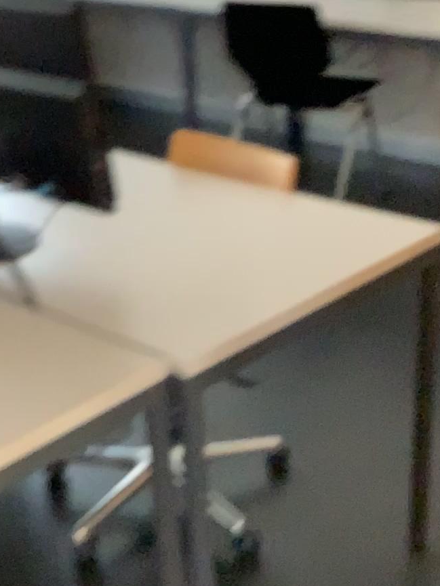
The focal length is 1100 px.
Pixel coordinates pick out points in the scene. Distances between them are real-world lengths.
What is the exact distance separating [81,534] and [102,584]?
0.14 m

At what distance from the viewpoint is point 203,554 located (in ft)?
6.04

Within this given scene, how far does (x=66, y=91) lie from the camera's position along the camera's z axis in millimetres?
1941

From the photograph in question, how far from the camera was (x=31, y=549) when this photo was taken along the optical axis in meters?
2.40

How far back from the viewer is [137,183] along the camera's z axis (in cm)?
244

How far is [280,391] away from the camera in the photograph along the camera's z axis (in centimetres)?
298

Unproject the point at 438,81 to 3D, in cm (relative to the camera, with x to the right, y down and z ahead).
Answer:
(91, -88, 466)

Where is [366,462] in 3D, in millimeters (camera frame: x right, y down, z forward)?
(360, 417, 2692)

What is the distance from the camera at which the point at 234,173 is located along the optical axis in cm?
246

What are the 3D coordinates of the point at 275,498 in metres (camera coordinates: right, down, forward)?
(0.13, 0.48, 2.55)

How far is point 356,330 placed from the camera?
3.38 m

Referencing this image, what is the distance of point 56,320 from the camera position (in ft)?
5.84

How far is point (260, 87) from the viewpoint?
14.3 feet
